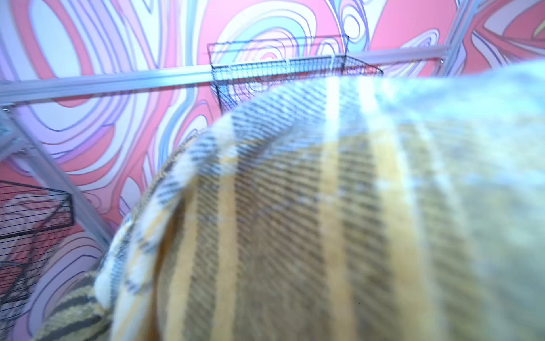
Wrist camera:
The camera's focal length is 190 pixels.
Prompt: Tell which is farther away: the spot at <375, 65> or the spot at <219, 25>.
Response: the spot at <375, 65>

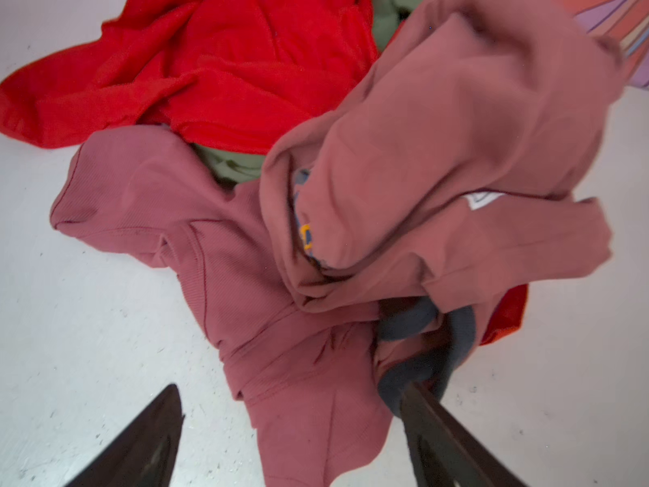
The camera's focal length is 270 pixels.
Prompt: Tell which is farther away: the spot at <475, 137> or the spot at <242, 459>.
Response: the spot at <242, 459>

